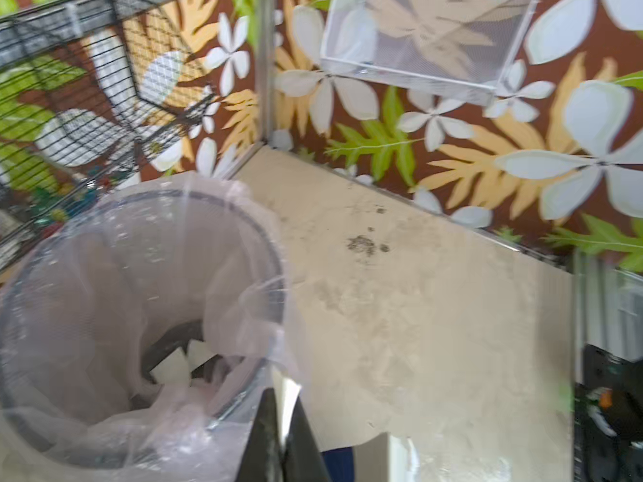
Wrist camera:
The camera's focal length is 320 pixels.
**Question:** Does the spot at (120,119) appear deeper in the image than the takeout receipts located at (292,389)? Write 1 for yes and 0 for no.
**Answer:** 1

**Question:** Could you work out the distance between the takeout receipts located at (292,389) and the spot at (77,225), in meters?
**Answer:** I'd say 0.304 meters.

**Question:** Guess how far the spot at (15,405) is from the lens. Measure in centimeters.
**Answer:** Approximately 19.9 centimeters.

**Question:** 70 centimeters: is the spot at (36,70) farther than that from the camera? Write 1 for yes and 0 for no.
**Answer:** 0

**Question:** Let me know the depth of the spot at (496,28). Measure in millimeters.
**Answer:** Close to 532 millimeters.

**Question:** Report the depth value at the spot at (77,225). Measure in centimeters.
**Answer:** The depth is 28.6 centimeters.

